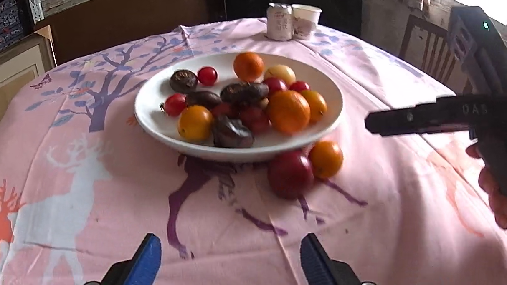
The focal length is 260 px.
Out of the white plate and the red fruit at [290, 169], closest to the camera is the red fruit.
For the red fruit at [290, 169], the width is 3.8 centimeters.
